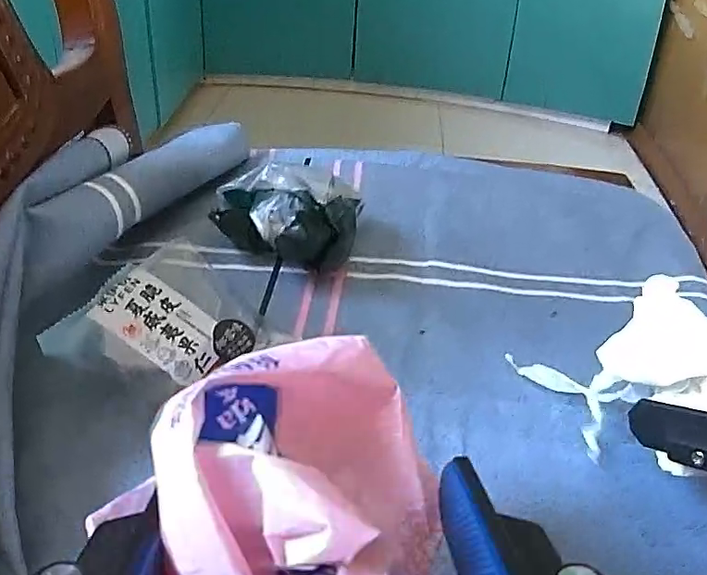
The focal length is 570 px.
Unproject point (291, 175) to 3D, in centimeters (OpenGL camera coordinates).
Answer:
(-3.1, 5.7, -28.5)

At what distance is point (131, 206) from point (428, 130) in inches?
49.77

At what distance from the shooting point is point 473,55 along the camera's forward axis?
58.24 inches

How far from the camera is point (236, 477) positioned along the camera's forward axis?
0.295ft

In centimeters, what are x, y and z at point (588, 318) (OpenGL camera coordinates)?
(12.6, -1.5, -28.7)

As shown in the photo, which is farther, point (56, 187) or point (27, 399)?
point (56, 187)

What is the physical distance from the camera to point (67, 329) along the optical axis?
20.6 centimetres

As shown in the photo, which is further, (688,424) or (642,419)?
(642,419)

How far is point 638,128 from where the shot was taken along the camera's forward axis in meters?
1.547

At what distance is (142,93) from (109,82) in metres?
0.893

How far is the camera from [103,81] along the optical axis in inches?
13.21

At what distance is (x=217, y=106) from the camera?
1477mm

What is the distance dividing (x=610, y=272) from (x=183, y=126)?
126.5 centimetres

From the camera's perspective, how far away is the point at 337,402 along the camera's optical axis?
110 millimetres

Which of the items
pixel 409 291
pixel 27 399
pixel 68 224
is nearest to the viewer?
pixel 27 399

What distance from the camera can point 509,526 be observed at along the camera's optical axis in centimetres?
9.0

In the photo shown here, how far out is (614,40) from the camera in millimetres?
1392

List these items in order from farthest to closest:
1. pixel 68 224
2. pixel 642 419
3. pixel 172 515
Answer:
pixel 68 224 → pixel 642 419 → pixel 172 515

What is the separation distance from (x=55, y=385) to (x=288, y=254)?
0.433 feet

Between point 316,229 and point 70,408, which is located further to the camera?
point 316,229

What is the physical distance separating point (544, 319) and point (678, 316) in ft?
0.338

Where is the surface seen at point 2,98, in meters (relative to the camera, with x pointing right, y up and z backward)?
(-0.175, 0.100, -0.237)
